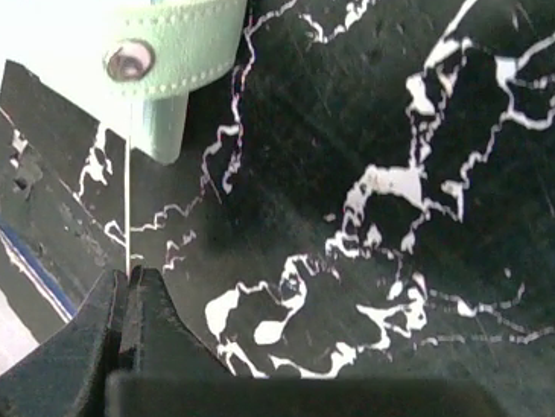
The depth of the surface at (318,248) exceeds that of the surface at (453,73) by 4.2 centimeters.
The estimated depth of the surface at (174,402) from the camera is 3.3 centimeters.
The surface at (107,289) sits 12.1 centimeters from the camera.
The picture puts the surface at (403,89) at a depth of 13.5 centimeters.
Looking through the camera, the surface at (134,146) is about 17.9 centimeters away.
From where the picture was taken, the surface at (438,218) is about 14.4 centimeters away.
